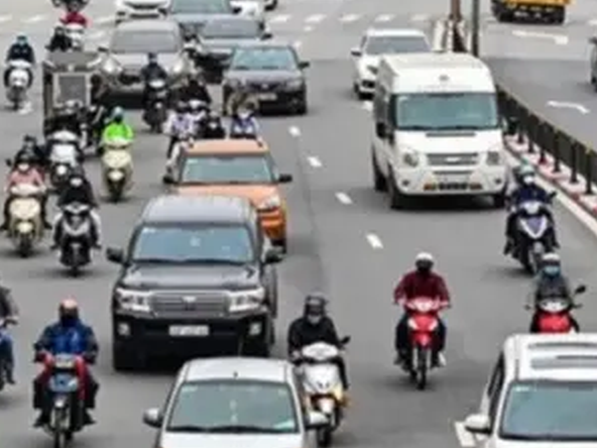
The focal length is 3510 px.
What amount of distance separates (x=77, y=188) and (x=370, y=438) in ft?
40.0

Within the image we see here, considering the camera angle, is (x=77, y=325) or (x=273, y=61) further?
(x=273, y=61)

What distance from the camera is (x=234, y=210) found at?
38482 millimetres

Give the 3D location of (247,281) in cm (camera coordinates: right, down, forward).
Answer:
(-54, 60, 3699)

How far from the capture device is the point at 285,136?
63.3 m

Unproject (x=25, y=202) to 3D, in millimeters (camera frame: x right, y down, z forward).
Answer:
(-3601, -278, 46525)

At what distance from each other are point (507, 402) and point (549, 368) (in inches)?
25.8

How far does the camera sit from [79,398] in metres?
33.0

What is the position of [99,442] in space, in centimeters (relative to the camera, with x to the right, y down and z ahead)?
(-187, 206, 3320)

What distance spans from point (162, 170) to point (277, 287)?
1460 centimetres

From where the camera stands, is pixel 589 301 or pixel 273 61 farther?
pixel 273 61

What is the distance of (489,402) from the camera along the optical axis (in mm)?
29029

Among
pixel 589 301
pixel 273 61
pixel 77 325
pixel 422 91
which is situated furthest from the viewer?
pixel 273 61

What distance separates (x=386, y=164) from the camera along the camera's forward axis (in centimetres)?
5371

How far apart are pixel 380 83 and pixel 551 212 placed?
6638 millimetres

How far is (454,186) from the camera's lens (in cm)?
5216

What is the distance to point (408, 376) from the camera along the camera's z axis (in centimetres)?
3718

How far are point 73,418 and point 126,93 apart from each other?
32177mm

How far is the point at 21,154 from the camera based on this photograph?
47670mm

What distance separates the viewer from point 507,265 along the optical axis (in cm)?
4633

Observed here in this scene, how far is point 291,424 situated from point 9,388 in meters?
8.14

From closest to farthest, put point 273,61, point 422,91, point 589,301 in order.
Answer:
point 589,301
point 422,91
point 273,61

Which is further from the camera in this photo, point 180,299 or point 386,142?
point 386,142
